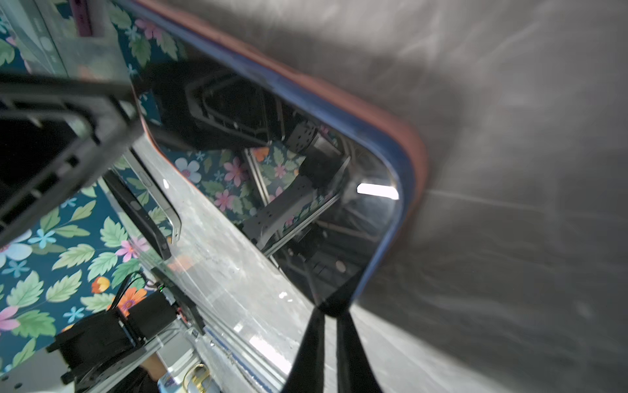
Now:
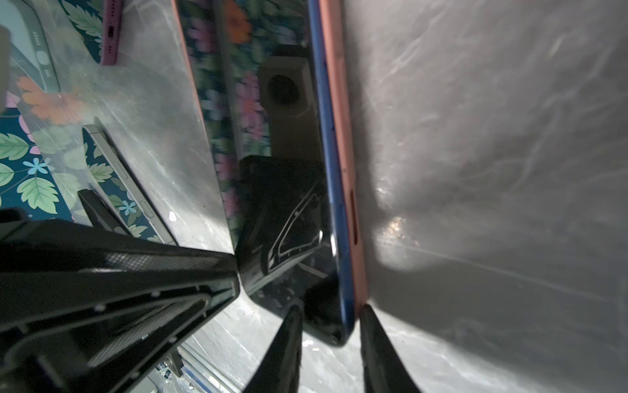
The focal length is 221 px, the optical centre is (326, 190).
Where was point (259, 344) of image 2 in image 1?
[251, 301]
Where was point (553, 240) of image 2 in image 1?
[471, 143]
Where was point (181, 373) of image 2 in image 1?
[203, 332]
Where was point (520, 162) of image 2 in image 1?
[423, 46]
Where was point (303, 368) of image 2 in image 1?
[284, 321]
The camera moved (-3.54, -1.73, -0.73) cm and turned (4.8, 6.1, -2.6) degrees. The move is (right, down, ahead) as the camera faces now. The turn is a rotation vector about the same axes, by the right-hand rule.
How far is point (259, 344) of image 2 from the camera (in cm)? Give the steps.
Same point in image 1: (251, 301)
Lens distortion: small, but non-square pixels can throw off triangulation
Depth by eye ≈ 18.3 cm
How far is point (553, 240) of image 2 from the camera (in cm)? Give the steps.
Same point in image 1: (471, 143)
Lens distortion: small
Without the rotation = (471, 143) rotated by (-4.8, -6.1, 2.6) degrees = (439, 170)
Parallax in x = 439 - 553 = -114 px
Pixels from centre = 439 - 326 = 113 px
Depth = (focal length * move right - pixels from centre * move ahead) / parallax = (221 * (-3.54) - 113 * (-0.73)) / (-114) = (-782.34 - (-82.49)) / (-114) = -699.85 / (-114) = 6.1 cm
